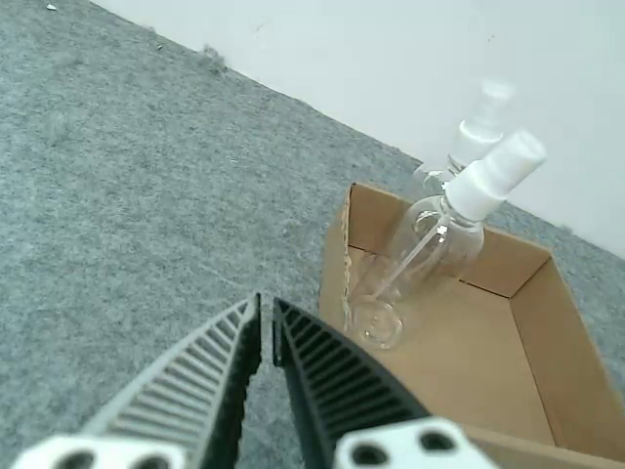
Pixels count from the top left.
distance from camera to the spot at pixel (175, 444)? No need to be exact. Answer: 82 mm
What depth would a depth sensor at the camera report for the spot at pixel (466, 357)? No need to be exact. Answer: 405 mm
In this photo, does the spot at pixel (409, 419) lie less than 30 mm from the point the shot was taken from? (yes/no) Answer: no
